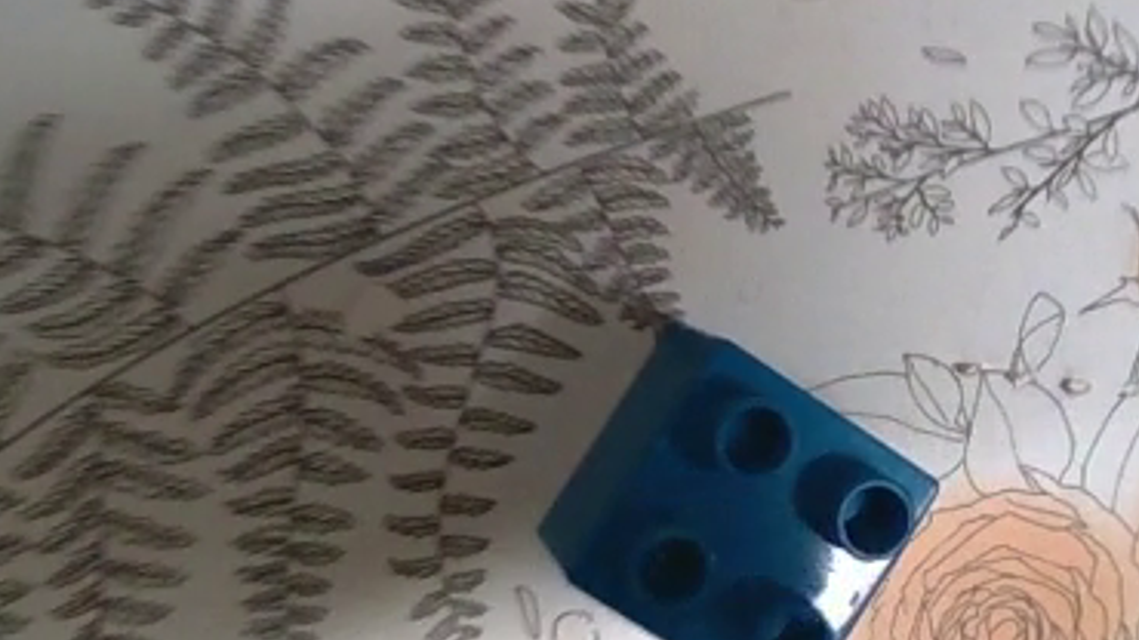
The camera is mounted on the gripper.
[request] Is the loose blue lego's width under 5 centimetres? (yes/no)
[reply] Yes
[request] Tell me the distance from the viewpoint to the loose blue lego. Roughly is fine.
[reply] 13 centimetres
